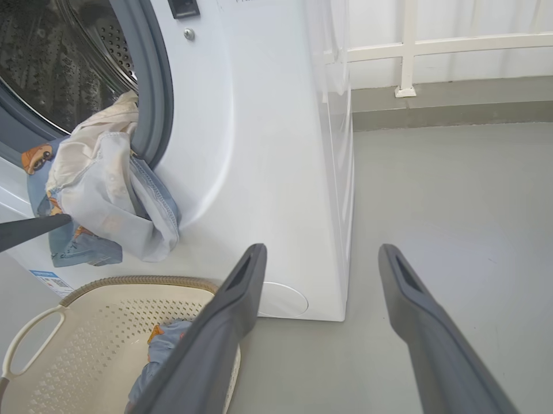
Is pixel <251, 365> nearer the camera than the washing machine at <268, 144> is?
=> no
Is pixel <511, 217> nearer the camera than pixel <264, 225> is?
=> no
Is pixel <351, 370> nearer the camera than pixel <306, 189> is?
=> no
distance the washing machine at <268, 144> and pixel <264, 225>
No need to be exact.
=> 4 inches
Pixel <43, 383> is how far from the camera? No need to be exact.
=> 16 inches
